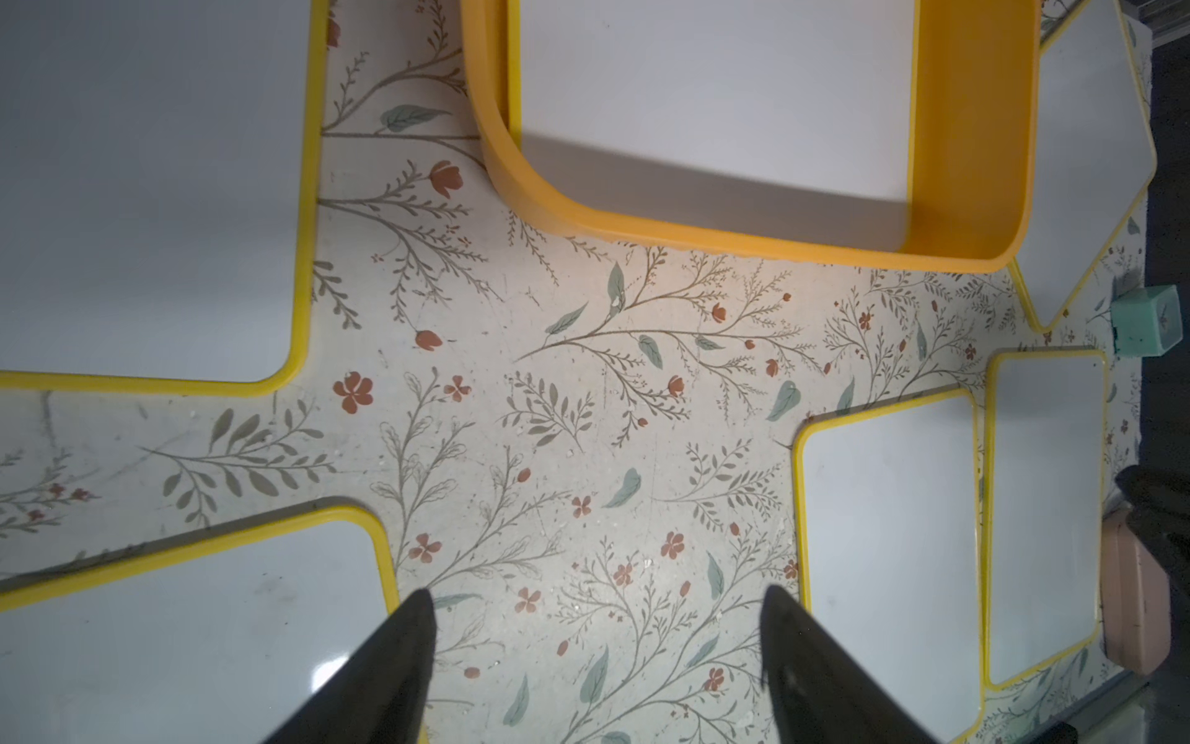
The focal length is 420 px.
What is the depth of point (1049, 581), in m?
0.431
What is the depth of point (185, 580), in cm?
17.2
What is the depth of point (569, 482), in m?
0.234
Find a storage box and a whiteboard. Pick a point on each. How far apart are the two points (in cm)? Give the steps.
Storage box: at (977, 39), depth: about 28.0 cm
Whiteboard: at (1047, 407), depth: about 41.7 cm
Difference in the image plane: about 31.2 cm
Depth difference = 41.7 - 28.0 = 13.7 cm
Distance = sqrt(difference in the image plane^2 + depth difference^2) = sqrt(31.2^2 + 13.7^2) = 34.1 cm
